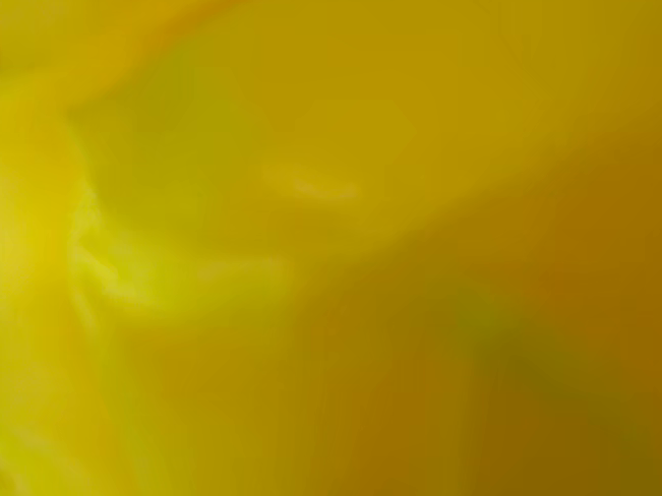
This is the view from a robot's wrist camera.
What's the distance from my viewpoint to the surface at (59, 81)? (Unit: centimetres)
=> 8.2
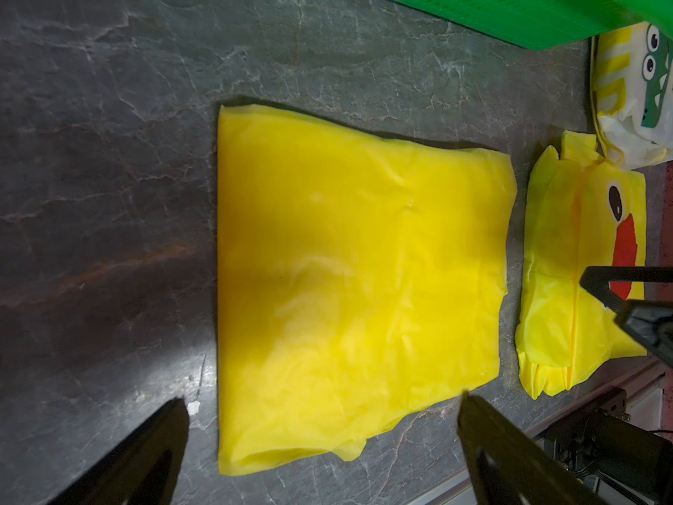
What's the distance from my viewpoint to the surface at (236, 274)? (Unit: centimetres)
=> 14.3
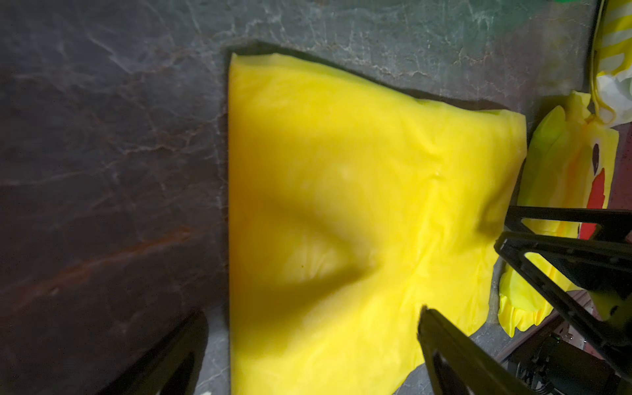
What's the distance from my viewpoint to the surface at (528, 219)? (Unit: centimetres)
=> 21.8
